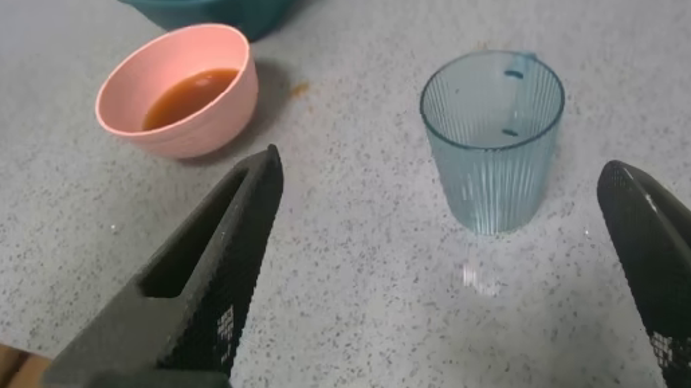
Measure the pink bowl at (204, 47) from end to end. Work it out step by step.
Real span ≈ 14.1 cm
Edge pixels: (100, 122), (254, 70)
Span in the image = √((254 - 100)² + (122 - 70)²) = 163 px
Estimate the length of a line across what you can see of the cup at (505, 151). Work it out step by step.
Real span ≈ 12.2 cm
Edge pixels: (478, 53), (526, 222)
Span in the image = √((526 - 478)² + (222 - 53)²) = 176 px
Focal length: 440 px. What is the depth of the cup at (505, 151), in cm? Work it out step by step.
Depth = focal length · real span / span in the image = 440 · 12.2 / 176 = 30.5 cm
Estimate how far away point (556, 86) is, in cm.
25.9
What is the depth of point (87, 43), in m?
0.618
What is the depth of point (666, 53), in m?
0.403
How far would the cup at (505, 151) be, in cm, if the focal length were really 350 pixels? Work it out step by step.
Depth = focal length · real span / span in the image = 350 · 12.2 / 176 = 24.3 cm
